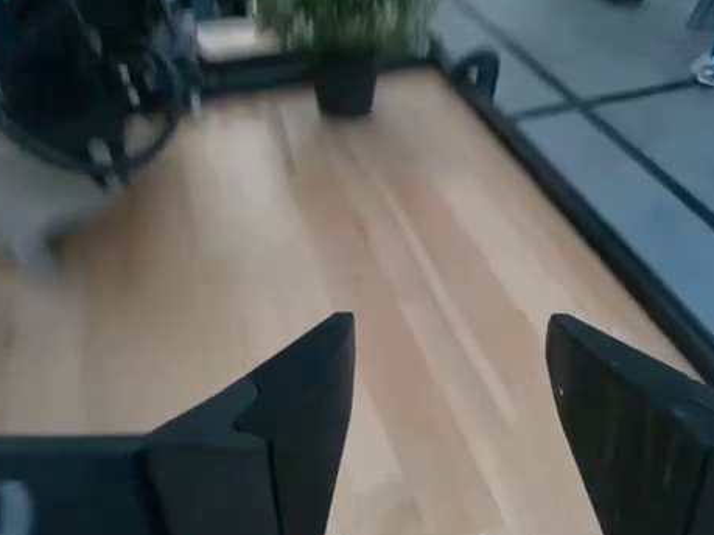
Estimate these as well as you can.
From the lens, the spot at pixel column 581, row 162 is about two hundred centimetres away.
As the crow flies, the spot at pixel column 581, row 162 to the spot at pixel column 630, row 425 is two hundred seventeen centimetres.
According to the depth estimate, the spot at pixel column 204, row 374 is thirty-eight centimetres from the camera.
